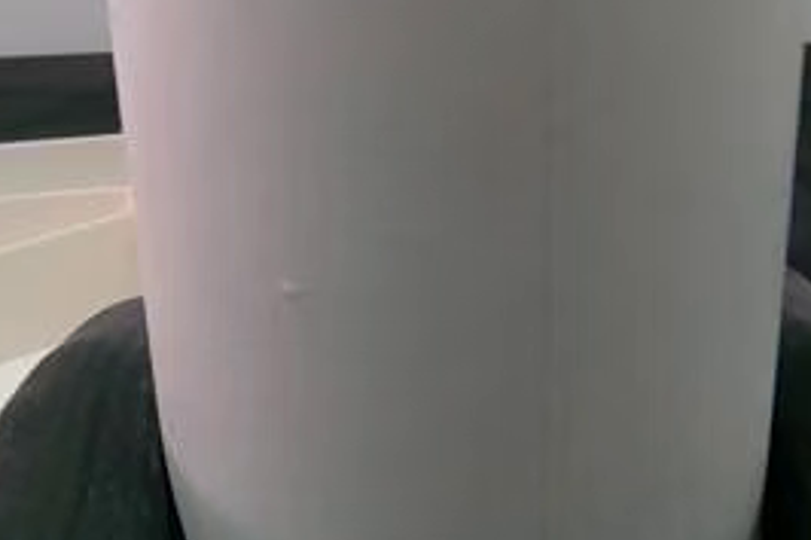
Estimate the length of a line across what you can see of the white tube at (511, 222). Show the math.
Actual size: about 3.3 cm
Edge pixels: (141, 222), (782, 222)
Size in pixels = 782 - 141 = 641 px
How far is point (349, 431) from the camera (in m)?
0.059
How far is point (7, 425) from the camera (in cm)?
6.8
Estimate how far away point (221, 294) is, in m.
0.061
